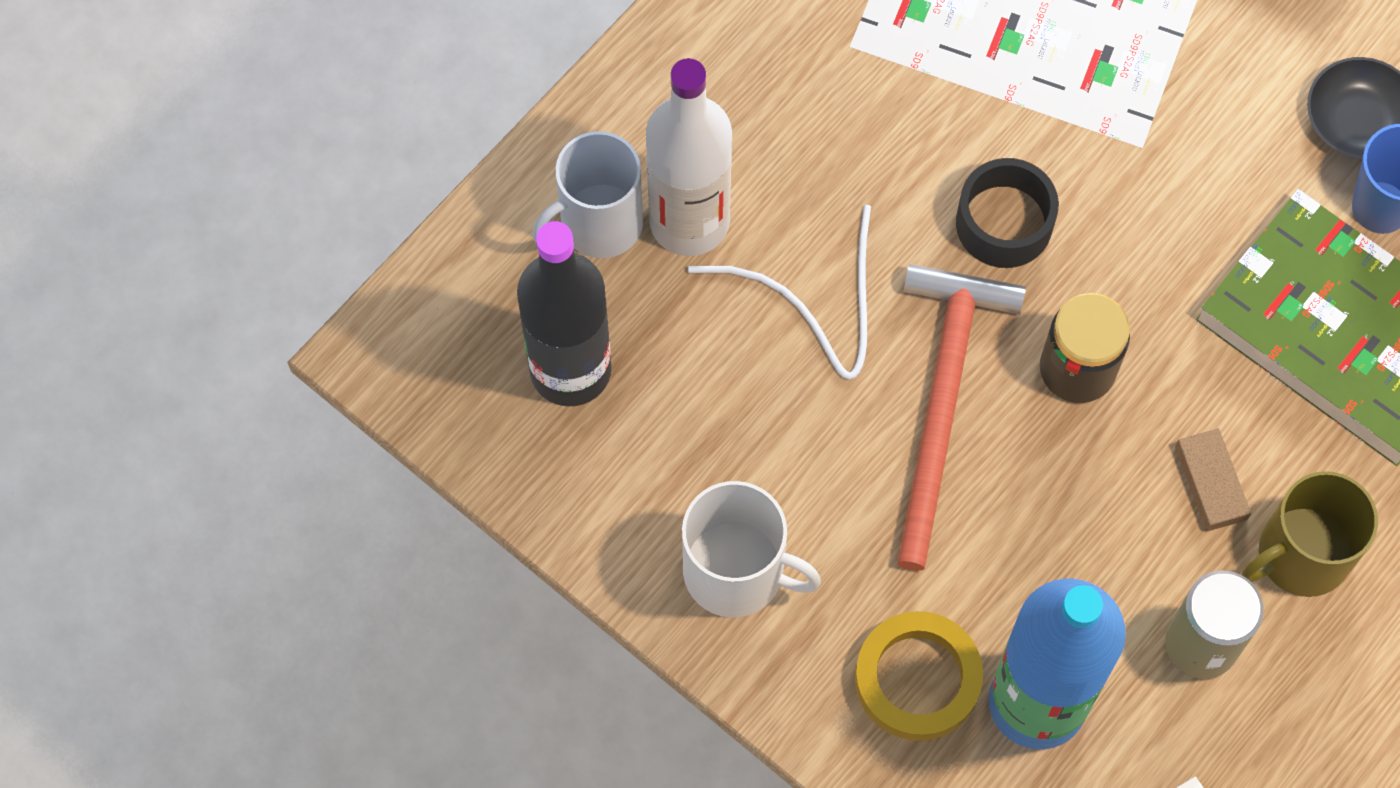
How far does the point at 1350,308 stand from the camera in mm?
2559

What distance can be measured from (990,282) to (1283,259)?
27.2 centimetres

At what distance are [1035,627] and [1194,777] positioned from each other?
0.926 feet

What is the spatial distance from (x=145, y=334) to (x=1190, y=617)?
1.644m

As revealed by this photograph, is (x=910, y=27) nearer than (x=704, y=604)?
No

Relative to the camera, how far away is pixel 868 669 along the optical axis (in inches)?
96.37

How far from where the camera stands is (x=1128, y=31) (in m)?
2.692

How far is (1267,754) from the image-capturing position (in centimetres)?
244.6

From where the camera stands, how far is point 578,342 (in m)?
2.414

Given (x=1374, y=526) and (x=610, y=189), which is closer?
(x=1374, y=526)

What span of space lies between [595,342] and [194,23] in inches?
57.02

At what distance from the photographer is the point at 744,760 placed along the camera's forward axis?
3346mm

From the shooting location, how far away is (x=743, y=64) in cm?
268.0

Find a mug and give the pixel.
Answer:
[1316,535]

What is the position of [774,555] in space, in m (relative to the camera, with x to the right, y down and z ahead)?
(0.067, 0.145, 2.505)

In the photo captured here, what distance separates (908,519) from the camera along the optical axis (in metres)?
2.500

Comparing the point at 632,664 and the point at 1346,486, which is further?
the point at 632,664

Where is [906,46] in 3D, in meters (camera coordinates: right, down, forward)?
(0.199, -0.336, 2.686)
